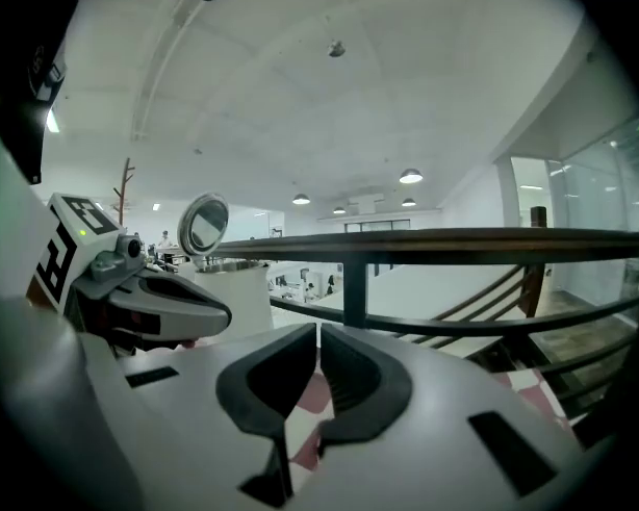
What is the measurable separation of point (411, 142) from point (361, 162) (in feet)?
5.000

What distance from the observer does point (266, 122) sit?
257.9 centimetres

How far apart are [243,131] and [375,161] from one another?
356.8 cm

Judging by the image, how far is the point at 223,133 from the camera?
2627 millimetres

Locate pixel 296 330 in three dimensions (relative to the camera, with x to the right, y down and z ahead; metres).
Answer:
(-0.015, 0.049, 0.097)

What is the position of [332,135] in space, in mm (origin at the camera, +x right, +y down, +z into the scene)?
(301, -2803, 3114)

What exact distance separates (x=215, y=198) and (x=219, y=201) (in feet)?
0.033

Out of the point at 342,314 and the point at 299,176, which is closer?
the point at 342,314

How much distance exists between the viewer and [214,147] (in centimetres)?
298.6

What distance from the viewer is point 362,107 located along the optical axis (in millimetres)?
2243

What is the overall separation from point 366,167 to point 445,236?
496.2 centimetres

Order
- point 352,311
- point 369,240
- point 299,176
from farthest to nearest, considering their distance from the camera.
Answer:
point 299,176
point 352,311
point 369,240

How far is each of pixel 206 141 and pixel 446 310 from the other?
5.320 meters

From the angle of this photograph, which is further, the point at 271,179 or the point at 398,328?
the point at 271,179

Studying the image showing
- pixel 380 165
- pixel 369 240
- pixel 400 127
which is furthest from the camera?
pixel 380 165

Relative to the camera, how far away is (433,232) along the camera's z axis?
28.0 centimetres

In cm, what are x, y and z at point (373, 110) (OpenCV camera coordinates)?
(104.6, -281.9, 228.7)

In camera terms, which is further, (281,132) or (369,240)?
(281,132)

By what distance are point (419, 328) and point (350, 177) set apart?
5510 millimetres

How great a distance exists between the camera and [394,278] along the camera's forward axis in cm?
172.3

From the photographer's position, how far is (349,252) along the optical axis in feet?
1.232

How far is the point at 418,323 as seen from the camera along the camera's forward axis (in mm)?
329

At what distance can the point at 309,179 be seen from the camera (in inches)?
201.63
